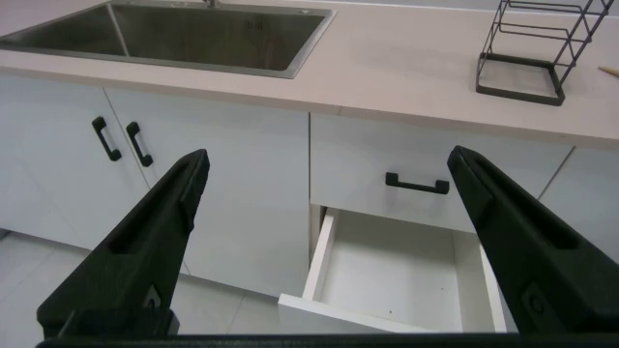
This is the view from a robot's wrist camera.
(1) How far back from the lens is the spot at [472, 36]?
A) 69 centimeters B) 170 centimeters C) 44 centimeters D) 109 centimeters
Solution: A
(2) How far from the camera would you say the spot at [193, 87] is?
A) 51 centimeters B) 125 centimeters C) 80 centimeters D) 33 centimeters
Solution: A
(3) What distance is the spot at [83, 21] from the camera at?
A) 51 centimeters B) 86 centimeters C) 144 centimeters
Solution: B
(4) Can you tell me whether the spot at [543, 217] or the spot at [403, 97] is closer to the camera?
A) the spot at [403, 97] B) the spot at [543, 217]
Solution: B
